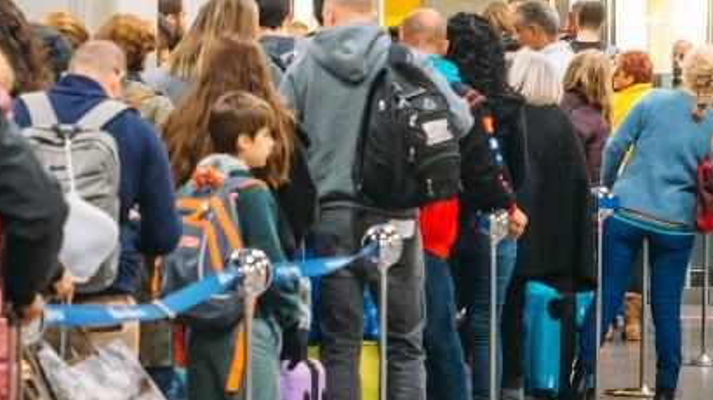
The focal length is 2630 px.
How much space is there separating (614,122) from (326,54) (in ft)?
21.5

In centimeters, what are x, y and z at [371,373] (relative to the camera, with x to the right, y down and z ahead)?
(5, 63, 965)

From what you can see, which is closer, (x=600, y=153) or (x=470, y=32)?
(x=470, y=32)

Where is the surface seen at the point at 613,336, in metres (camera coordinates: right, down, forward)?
(1.58, 0.84, 16.30)

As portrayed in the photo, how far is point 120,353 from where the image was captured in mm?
7345

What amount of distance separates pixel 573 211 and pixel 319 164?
2655 millimetres

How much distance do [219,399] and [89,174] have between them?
47.6 inches

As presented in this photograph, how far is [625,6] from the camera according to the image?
1892 centimetres

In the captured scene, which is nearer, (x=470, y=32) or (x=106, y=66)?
(x=106, y=66)

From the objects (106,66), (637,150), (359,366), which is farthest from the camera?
(637,150)

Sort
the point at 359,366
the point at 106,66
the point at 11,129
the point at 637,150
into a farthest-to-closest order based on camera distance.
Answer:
the point at 637,150 → the point at 359,366 → the point at 106,66 → the point at 11,129

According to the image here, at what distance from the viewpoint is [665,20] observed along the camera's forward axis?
62.1ft

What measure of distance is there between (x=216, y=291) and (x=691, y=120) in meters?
5.25

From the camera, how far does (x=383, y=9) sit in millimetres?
18775

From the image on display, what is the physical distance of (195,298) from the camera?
7666 millimetres

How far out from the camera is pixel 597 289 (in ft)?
39.8

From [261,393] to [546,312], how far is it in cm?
404

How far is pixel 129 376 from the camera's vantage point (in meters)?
7.34

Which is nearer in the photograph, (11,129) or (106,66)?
(11,129)

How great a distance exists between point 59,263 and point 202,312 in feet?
6.96

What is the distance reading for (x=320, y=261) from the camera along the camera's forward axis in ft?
28.7

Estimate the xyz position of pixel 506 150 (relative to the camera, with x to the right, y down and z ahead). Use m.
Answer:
(0.61, -0.20, 10.70)

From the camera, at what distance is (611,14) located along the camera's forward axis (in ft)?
62.0
